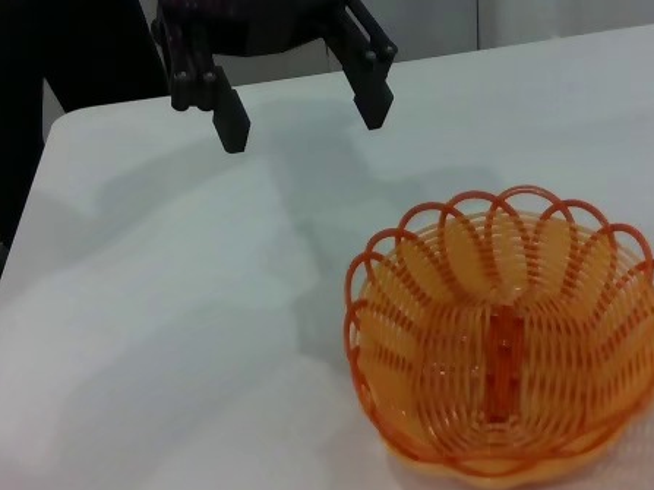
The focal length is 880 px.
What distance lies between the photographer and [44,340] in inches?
18.78

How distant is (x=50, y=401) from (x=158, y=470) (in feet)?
0.26

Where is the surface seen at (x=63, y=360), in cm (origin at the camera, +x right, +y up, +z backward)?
(-13.4, -5.9, -46.1)

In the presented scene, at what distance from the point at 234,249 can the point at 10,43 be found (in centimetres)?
82.9

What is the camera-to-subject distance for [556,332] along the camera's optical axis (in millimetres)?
412

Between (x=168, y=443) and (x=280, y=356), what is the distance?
73 millimetres

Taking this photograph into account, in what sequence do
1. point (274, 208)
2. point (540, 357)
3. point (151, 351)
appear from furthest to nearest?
point (274, 208)
point (151, 351)
point (540, 357)

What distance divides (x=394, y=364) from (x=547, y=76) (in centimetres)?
41.2

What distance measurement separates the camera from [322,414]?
1.344ft

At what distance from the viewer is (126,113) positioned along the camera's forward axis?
0.73m

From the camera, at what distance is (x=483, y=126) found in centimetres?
65.7

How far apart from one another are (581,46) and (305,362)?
1.554ft

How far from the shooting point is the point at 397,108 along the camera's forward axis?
69.6 centimetres

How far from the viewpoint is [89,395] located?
1.432ft

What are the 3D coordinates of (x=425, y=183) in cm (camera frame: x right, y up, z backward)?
(6.6, 4.1, -58.9)

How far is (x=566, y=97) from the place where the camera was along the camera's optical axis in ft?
2.26

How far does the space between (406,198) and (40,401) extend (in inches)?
10.15

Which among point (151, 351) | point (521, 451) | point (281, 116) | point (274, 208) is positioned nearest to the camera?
point (521, 451)

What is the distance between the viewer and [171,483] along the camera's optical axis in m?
0.38

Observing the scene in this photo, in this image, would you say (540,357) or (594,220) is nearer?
(540,357)

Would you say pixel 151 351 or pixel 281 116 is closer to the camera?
pixel 151 351

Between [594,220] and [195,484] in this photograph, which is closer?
[195,484]

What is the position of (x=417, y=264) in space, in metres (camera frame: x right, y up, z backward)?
(0.045, -0.009, -0.434)
